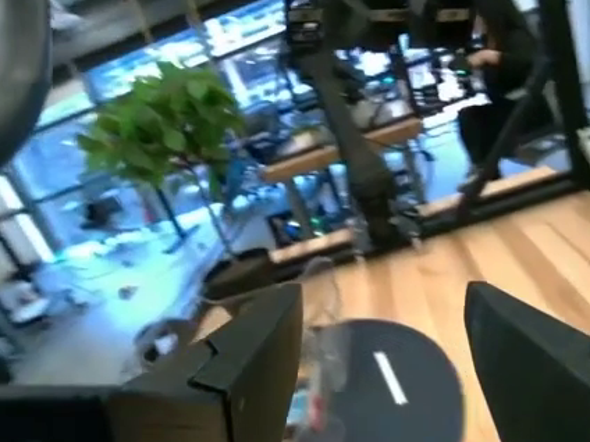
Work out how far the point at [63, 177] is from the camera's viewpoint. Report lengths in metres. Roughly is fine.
Approximately 5.05 m.
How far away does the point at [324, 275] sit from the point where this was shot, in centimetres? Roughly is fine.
About 81 cm.
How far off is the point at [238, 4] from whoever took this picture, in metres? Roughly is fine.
Roughly 4.37 m from the viewpoint.
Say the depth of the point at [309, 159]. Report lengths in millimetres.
Depth: 2046 mm.
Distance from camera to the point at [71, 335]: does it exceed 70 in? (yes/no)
Yes.
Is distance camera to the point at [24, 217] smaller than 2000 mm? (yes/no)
No.
